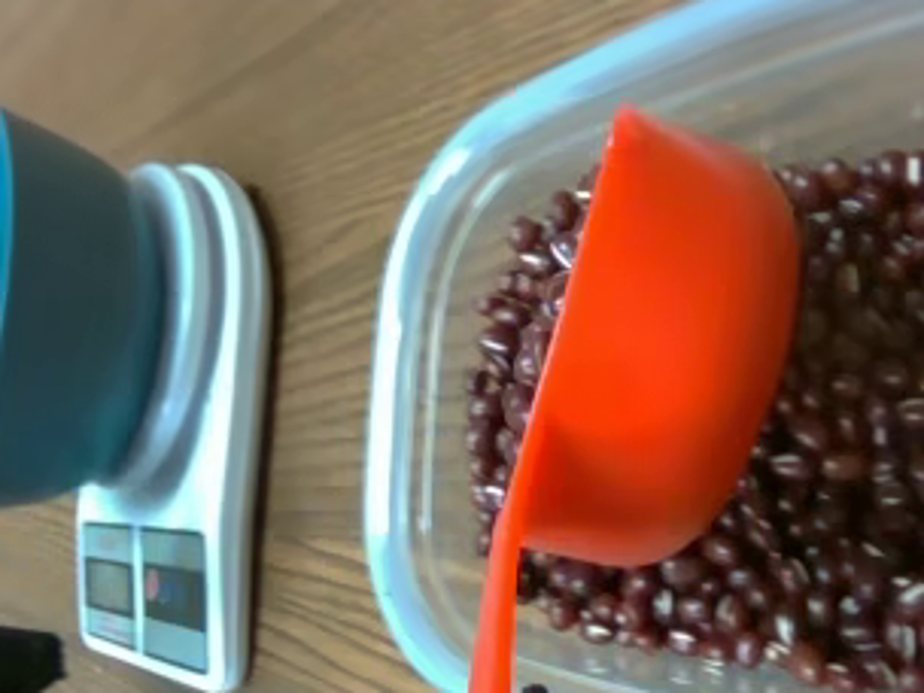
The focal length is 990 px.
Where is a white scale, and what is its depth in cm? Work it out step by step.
Pixel: (162, 521)
Opposite edges: (156, 673), (189, 166)
Span in pixels = √((189 - 156)² + (673 - 166)²) = 508 px
Real span ≈ 21.1 cm
Distance from the camera = focal length × real span / span in pixels = 990 × 21.1 / 508 = 41.1 cm
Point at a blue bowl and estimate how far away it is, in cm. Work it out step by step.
Pixel: (41, 278)
Opposite edges: (16, 503), (54, 134)
Span in pixels = √((54 - 16)² + (503 - 134)²) = 371 px
Real span ≈ 13.8 cm
Distance from the camera = focal length × real span / span in pixels = 990 × 13.8 / 371 = 36.8 cm
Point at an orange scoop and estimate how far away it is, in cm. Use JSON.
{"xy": [676, 326], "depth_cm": 12.9}
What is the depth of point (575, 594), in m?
0.196
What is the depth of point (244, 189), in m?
0.440
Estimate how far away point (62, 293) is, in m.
0.342
